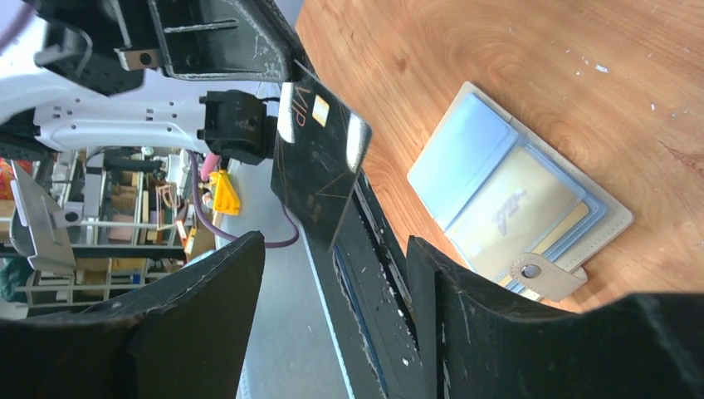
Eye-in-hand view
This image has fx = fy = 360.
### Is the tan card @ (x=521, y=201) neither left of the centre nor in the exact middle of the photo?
Yes.

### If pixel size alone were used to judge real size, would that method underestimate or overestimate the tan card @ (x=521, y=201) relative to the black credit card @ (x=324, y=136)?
Underestimate.

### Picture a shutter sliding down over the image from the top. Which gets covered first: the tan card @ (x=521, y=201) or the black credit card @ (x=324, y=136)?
The black credit card.

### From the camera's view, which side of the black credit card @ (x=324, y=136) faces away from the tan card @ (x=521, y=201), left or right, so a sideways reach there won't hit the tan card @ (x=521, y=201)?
Left.

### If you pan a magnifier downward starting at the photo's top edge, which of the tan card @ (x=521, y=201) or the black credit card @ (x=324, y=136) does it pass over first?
The black credit card.

